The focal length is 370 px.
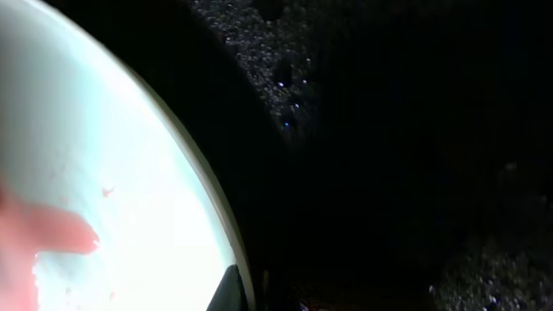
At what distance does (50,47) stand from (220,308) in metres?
0.083

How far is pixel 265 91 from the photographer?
0.283ft

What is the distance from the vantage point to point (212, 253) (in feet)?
0.321

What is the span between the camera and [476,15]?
74 millimetres

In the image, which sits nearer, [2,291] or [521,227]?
[521,227]

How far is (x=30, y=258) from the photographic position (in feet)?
0.384

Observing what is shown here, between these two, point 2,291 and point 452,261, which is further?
point 2,291

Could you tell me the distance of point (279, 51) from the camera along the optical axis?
8.4 centimetres

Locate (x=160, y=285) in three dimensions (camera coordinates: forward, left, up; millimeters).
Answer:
(105, 34, -38)

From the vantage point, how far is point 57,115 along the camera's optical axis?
0.101 m

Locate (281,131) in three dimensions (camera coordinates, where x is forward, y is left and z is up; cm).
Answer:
(8.8, -0.1, 0.6)

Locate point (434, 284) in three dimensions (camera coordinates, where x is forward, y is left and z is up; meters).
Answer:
(0.087, -0.036, -0.030)

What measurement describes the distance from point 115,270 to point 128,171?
0.109 feet

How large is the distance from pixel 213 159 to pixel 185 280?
0.037 m

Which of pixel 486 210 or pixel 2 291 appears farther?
pixel 2 291

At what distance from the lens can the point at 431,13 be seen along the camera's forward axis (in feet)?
0.248

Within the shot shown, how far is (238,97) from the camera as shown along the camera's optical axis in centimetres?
8.8

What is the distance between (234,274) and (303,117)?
4.0 cm

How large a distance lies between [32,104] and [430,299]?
119mm

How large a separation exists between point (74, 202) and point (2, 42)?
0.168 feet

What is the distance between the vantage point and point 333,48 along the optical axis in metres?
0.081
